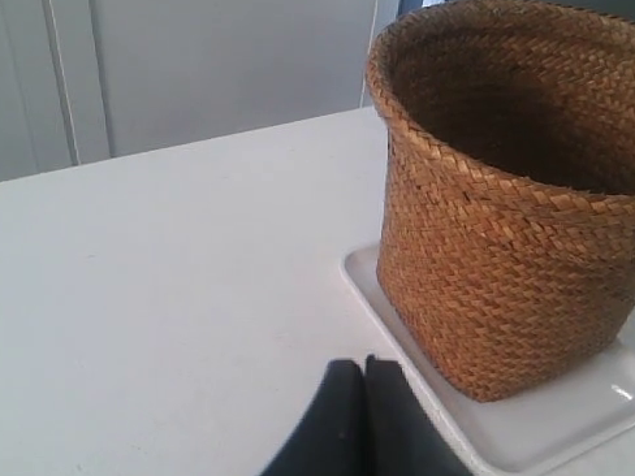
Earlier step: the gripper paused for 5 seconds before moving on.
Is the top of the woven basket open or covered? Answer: The top of the basket is open.
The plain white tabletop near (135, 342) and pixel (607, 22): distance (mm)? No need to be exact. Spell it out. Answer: Four hundred fifty-two millimetres.
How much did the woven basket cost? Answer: The photo can't show its price.
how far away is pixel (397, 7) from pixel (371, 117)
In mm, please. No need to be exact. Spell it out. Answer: Five hundred eight millimetres.
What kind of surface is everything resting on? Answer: Everything is resting on a plain white tabletop.
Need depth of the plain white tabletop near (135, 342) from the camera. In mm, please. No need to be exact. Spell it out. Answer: Five hundred twenty-four millimetres.
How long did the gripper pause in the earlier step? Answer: 5 seconds.
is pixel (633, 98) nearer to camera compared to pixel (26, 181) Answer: Yep.
